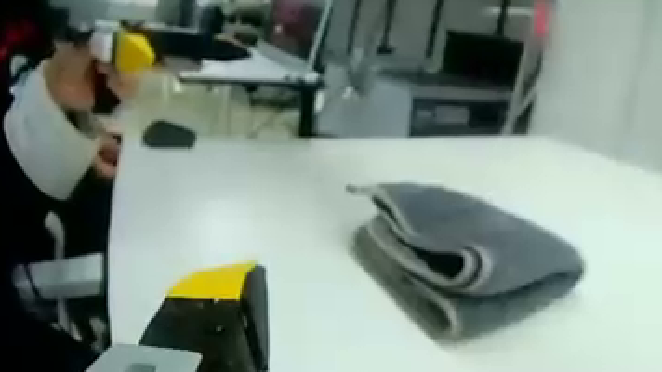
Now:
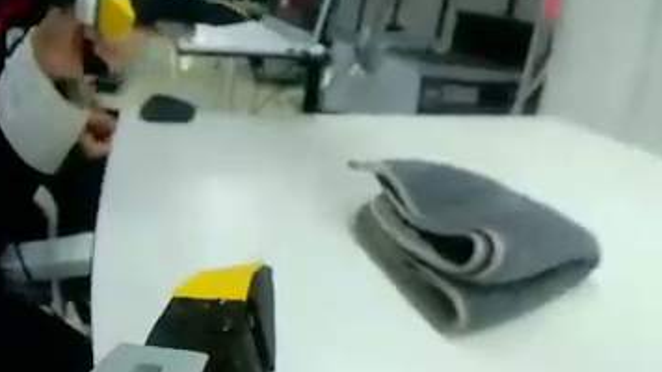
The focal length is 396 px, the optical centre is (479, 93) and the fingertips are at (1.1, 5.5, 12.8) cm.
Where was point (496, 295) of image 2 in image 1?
[485, 305]
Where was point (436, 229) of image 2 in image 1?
[429, 247]
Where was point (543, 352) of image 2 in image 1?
[531, 358]
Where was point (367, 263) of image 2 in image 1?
[366, 281]
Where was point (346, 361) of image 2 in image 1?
[348, 369]
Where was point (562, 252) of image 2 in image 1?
[547, 265]
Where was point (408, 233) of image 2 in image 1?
[404, 251]
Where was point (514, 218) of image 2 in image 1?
[501, 235]
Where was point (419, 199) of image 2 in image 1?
[413, 220]
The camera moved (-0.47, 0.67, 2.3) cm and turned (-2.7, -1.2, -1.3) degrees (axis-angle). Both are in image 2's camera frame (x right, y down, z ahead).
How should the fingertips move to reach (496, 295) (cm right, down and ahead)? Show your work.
Same point in image 1: (485, 305)
Lens distortion: too large to triangulate
Depth by eye ≈ 28.2 cm
Right of the camera ≈ 1.3 cm
Down from the camera ≈ 15.8 cm
From the fingertips = (right, down, depth) - fingertips = (1.3, 15.8, 28.2) - (1.1, 5.5, 12.8) = (0.2, 10.3, 15.4) cm
Would the fingertips close on that exact spot? no
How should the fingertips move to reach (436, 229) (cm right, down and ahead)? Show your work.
Same point in image 1: (429, 247)
Lens distortion: small
Without the rotation = (429, 247) rotated by (2.7, 1.2, 1.3) degrees = (435, 224)
Shift in y = 224 - 229 = -5 px, too small to triangulate
Depth by eye ≈ 30.6 cm
Right of the camera ≈ -3.5 cm
Down from the camera ≈ 11.0 cm
From the fingertips = (right, down, depth) - fingertips = (-3.5, 11.0, 30.6) - (1.1, 5.5, 12.8) = (-4.6, 5.5, 17.8) cm
Would the fingertips close on that exact spot? no
